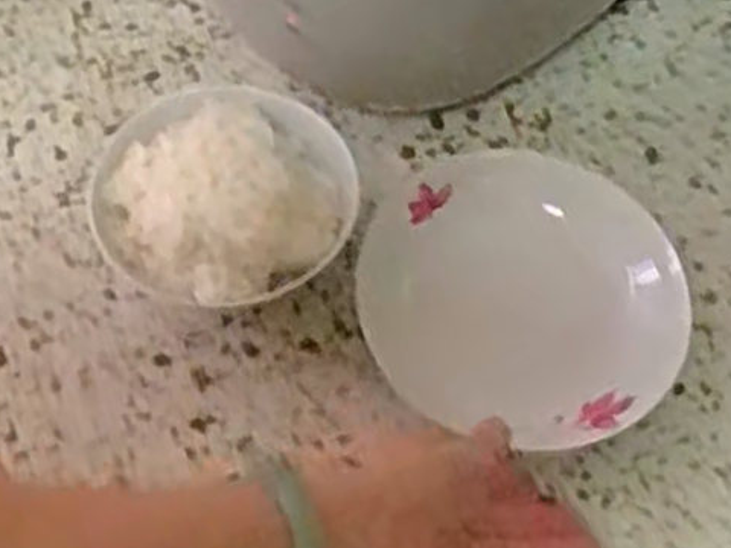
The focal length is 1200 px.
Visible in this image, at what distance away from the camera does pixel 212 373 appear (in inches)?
24.87

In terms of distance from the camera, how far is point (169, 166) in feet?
1.975

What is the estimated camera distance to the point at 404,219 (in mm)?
672

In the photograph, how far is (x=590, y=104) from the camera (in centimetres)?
72.8

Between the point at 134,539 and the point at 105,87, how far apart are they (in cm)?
38.7

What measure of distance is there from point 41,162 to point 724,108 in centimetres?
40.9

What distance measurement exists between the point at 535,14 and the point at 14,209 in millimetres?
313

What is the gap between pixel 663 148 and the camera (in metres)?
0.717

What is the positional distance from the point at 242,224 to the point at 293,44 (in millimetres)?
133

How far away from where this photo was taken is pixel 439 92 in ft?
2.266

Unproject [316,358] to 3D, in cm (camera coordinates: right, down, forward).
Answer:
(-2.7, 4.4, 64.8)

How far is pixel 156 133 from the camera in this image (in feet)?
2.044

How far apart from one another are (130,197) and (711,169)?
33.9cm

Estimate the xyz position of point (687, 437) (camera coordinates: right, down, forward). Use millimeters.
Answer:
(164, 82, 634)

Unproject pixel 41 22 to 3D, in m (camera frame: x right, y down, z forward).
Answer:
(-0.203, -0.157, 0.734)

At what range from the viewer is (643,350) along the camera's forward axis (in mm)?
614

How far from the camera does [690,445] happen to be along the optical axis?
2.075ft

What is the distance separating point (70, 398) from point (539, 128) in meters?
0.314
